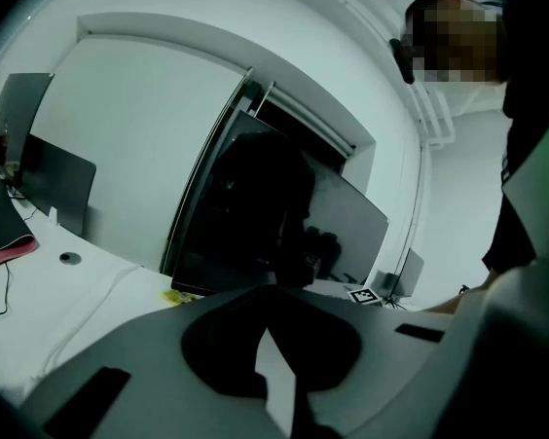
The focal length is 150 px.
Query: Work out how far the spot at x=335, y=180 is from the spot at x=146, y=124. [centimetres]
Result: The distance separating the spot at x=335, y=180 and the spot at x=146, y=124 is roughly 75.4 centimeters.
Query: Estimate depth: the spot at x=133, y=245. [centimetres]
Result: The spot at x=133, y=245 has a depth from the camera of 48.4 centimeters.
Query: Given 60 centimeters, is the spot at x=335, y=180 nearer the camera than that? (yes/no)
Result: yes
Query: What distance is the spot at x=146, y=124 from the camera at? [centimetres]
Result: Looking through the camera, the spot at x=146, y=124 is about 42.0 centimeters away.
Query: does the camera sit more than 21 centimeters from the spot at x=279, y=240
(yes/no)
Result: yes
